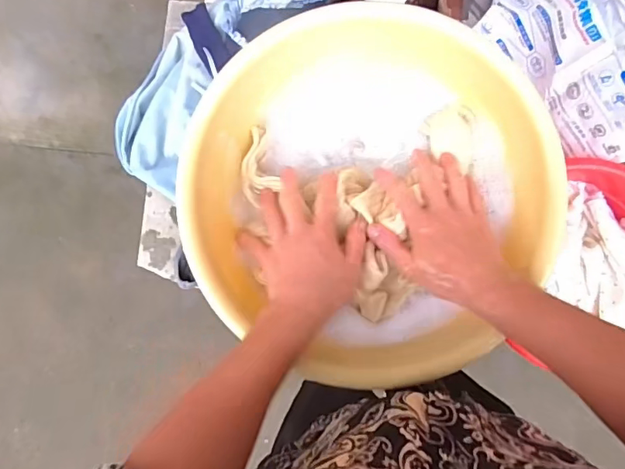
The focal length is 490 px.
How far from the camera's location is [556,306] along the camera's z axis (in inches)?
16.88

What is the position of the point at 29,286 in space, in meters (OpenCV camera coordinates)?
(-0.807, 0.143, 1.408)

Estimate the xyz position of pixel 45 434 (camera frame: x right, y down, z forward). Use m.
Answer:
(-0.726, 0.537, 1.380)

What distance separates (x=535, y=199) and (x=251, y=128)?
1.064 ft

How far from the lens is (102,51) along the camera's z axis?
153.8 cm

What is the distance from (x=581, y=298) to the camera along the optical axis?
0.790 m

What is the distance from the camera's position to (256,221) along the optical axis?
57.0 cm

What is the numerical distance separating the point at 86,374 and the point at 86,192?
1.694ft

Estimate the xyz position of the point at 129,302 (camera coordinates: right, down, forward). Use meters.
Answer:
(-0.517, 0.188, 1.406)

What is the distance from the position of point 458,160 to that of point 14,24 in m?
1.614

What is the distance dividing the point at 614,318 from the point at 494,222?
1.179ft

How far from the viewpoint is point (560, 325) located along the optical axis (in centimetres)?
42.0

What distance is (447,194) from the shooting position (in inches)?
20.42

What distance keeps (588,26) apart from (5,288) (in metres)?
1.544

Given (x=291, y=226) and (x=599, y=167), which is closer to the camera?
(x=291, y=226)

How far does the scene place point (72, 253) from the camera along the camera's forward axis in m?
1.401

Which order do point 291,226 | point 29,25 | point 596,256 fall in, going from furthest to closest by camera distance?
point 29,25 → point 596,256 → point 291,226

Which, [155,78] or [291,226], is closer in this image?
[291,226]

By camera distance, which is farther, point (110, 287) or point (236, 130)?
point (110, 287)

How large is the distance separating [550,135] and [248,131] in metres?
0.330

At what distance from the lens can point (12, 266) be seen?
1423mm

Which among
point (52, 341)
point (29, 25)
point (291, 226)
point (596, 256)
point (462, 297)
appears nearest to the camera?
point (462, 297)

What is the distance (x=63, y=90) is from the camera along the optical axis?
1510 millimetres
